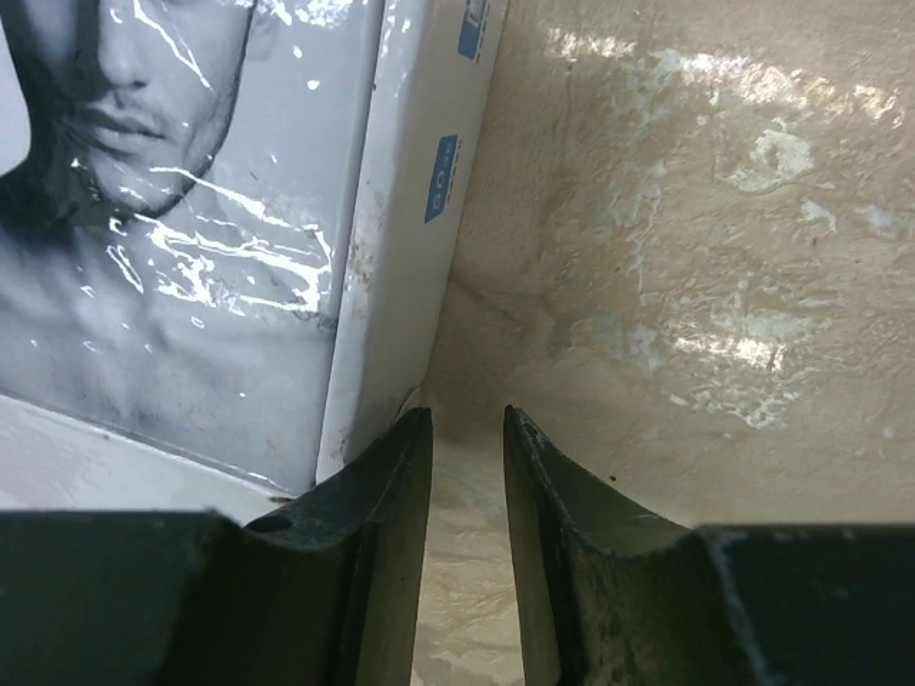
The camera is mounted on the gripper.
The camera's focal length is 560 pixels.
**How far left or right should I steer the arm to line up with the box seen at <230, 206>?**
left 3.7 cm

